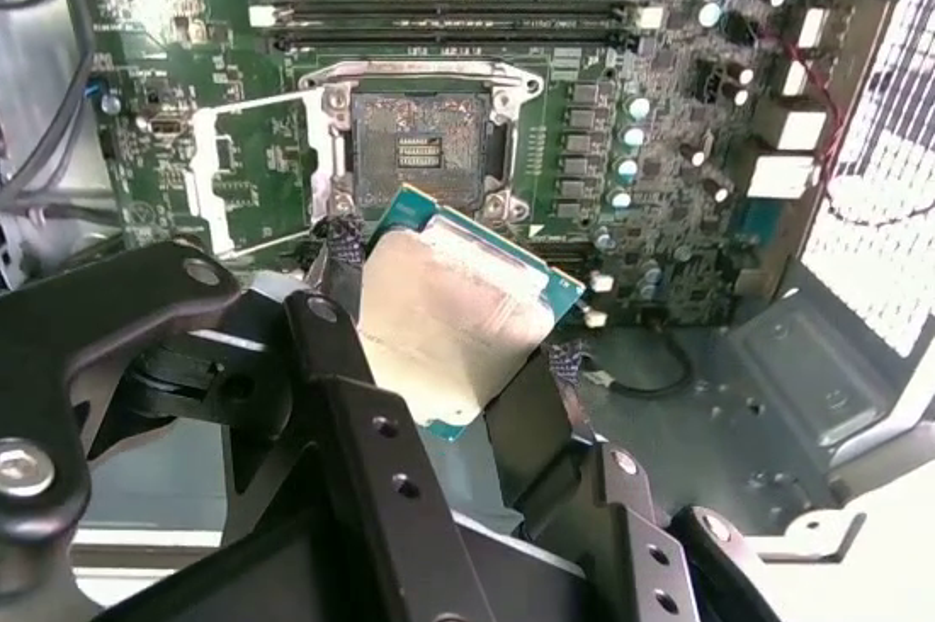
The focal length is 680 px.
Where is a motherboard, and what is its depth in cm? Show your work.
Location: (616, 114)
Edges: (102, 143), (823, 143)
Span in the image = 823 − 102 = 721 px
Actual span ≈ 30.3 cm
Depth = focal length × actual span / span in the image = 680 × 30.3 / 721 = 28.6 cm
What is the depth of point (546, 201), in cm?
31.2
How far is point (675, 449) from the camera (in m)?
0.28
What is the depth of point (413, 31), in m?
0.27
